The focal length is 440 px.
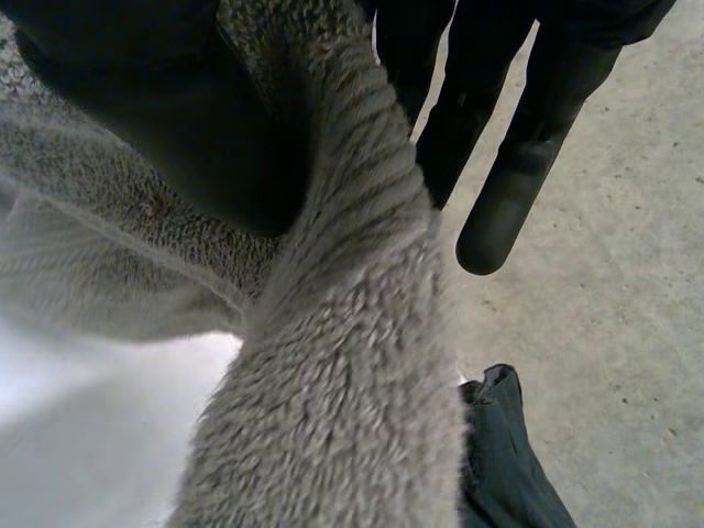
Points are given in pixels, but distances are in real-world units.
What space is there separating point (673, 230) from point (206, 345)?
24.88 inches

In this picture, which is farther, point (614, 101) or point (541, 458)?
point (541, 458)

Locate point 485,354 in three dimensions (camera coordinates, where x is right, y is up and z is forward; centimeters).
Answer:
(23.8, -16.3, 74.9)

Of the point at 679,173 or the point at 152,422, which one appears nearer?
the point at 152,422

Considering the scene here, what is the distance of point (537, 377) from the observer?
716mm

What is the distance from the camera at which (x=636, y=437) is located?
2.175 feet

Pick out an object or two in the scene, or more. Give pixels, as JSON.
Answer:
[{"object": "towel", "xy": [341, 385]}, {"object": "dark green cloth", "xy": [501, 457]}]

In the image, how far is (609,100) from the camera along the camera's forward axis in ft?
1.999

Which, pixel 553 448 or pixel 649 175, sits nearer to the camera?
pixel 649 175

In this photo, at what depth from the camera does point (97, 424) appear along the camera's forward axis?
10.94 inches

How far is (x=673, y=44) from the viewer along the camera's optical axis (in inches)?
22.38

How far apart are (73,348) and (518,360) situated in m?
0.651

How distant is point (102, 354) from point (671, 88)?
0.730 meters

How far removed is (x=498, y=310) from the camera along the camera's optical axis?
0.727 m

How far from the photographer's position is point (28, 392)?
0.258 m

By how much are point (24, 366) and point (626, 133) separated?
2.384 ft

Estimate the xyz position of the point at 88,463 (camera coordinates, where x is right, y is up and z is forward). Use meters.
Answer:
(-0.159, -0.125, 0.263)

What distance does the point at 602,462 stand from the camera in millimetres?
691
